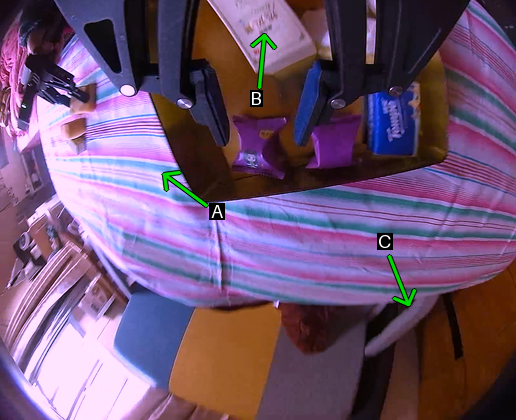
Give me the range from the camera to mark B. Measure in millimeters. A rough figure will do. 113mm
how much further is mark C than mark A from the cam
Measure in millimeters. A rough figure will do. 123mm
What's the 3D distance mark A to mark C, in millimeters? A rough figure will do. 687mm
